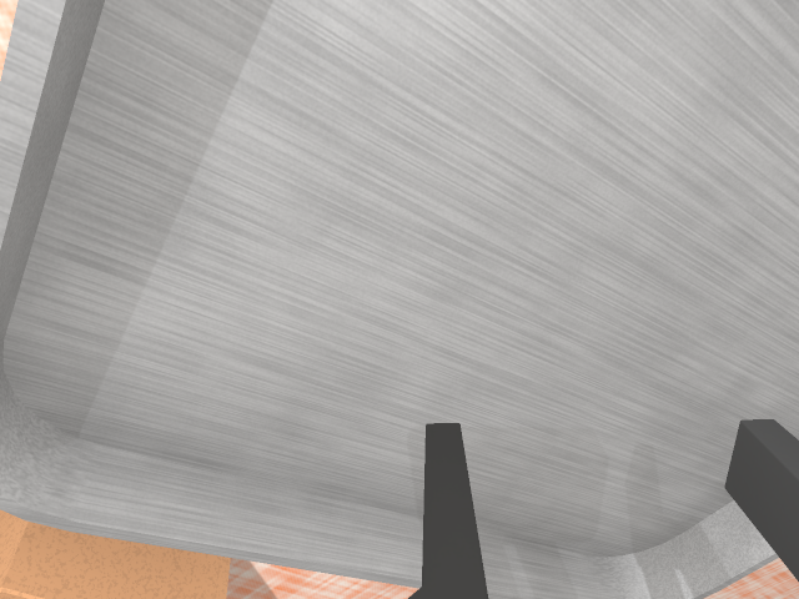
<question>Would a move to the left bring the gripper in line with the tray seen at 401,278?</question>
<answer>yes</answer>
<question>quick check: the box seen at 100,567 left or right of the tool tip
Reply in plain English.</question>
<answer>Relative to the end effector, the box seen at 100,567 falls on the left.</answer>
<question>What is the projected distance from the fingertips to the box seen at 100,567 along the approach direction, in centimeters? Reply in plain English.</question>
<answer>Along where the gripper points, the separation between its tips and the box seen at 100,567 is 4.5 centimeters.</answer>
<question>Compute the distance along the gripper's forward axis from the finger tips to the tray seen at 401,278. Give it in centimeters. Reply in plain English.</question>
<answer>The axial distance from the jaws to the tray seen at 401,278 is 5.4 centimeters.</answer>
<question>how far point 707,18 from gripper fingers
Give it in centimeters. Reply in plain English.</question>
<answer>Point 707,18 sits 10.2 centimeters from the gripper's fingertips.</answer>
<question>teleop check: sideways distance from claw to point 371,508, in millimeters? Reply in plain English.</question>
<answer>Measured sideways from the fingers, the position of point 371,508 is 54 millimeters to the left.</answer>
